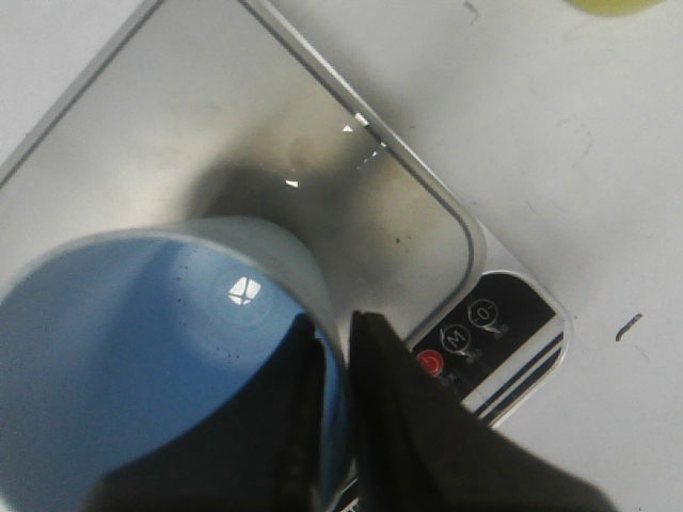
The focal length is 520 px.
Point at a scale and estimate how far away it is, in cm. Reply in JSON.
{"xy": [207, 112], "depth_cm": 17.2}
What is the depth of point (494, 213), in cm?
21.6
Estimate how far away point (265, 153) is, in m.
0.174
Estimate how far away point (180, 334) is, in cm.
17.9
